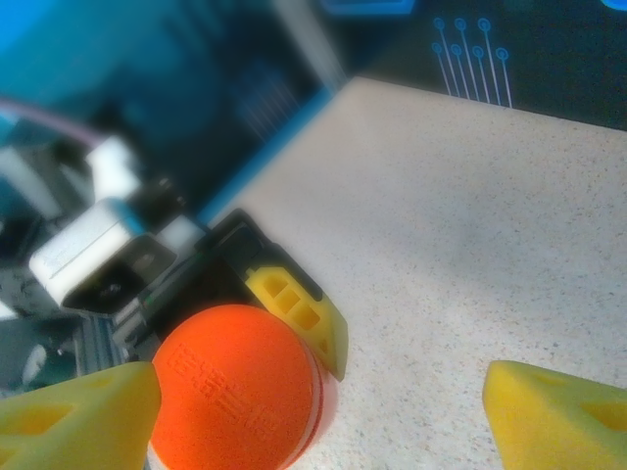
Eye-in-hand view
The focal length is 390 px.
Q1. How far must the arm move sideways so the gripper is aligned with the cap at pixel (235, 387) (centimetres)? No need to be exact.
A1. 2 cm left

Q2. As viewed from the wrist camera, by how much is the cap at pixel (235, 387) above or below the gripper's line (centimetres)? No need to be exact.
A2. 1 cm down

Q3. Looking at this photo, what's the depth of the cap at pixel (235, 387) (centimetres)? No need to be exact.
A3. 11 cm

